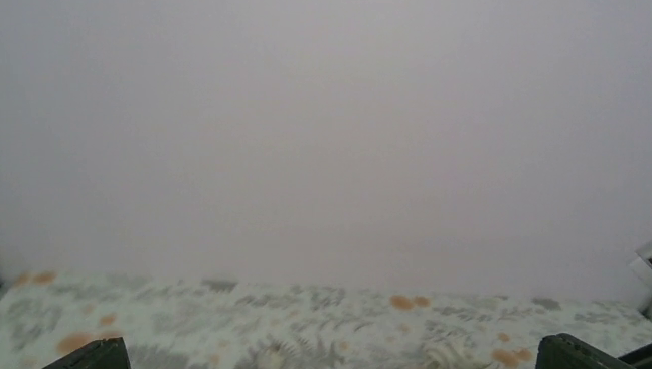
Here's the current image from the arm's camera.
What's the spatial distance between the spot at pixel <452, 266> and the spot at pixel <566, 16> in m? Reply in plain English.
Straight-line distance, the spot at pixel <452, 266> to the spot at pixel <566, 16>: 0.425 metres.
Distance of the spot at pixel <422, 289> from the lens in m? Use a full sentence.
The depth at the spot at pixel <422, 289> is 0.781 metres.
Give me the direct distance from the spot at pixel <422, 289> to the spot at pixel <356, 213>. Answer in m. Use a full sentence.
The distance separating the spot at pixel <422, 289> and the spot at pixel <356, 213> is roughly 0.208 metres.
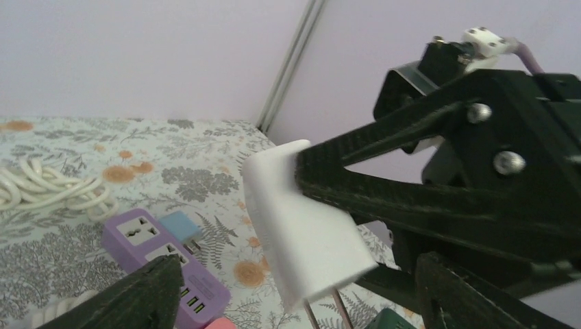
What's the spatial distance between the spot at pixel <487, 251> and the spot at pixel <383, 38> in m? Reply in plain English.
Straight-line distance, the spot at pixel <487, 251> to the spot at pixel <383, 38>: 0.594 metres.
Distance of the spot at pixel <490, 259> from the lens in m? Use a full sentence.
The depth at the spot at pixel <490, 259> is 0.103 metres.
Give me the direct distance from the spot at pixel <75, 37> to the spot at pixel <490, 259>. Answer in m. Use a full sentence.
The distance separating the spot at pixel <75, 37> and the spot at pixel <490, 259> is roughly 0.548 metres.
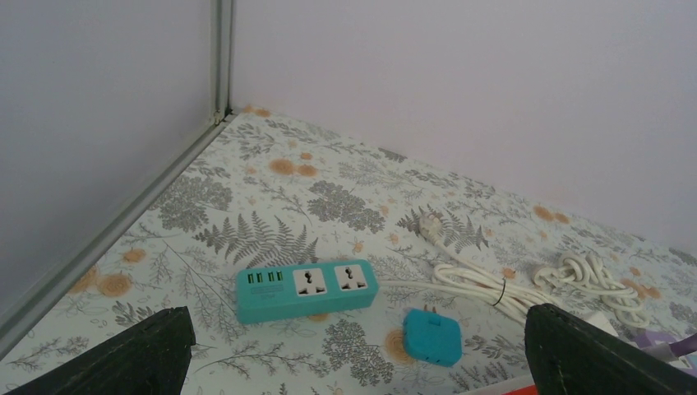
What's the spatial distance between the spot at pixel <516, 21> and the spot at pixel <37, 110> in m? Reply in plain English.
Straight-line distance, the spot at pixel <516, 21> to the spot at pixel <37, 110>: 0.588 metres.
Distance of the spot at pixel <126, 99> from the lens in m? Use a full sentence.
The depth at the spot at pixel <126, 99> is 0.434 metres.
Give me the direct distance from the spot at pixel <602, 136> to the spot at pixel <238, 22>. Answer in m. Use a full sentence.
The distance separating the spot at pixel <602, 136> and the spot at pixel <238, 22> is roughly 0.641 metres.
